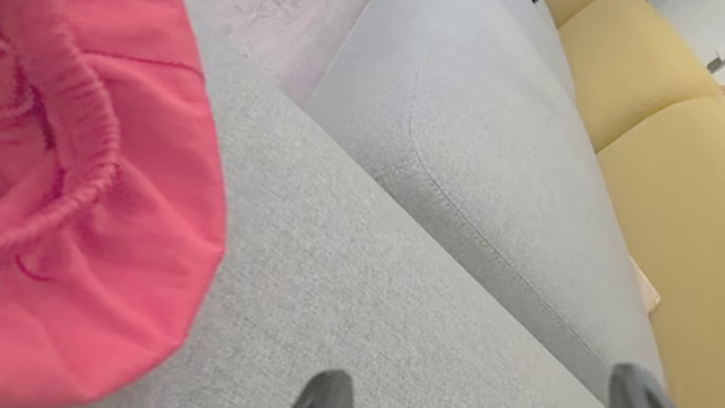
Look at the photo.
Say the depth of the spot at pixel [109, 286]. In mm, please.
Roughly 176 mm from the viewpoint.
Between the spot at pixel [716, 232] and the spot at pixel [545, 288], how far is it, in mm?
Around 615 mm.
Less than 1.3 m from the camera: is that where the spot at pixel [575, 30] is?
No
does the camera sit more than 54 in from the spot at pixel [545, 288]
No
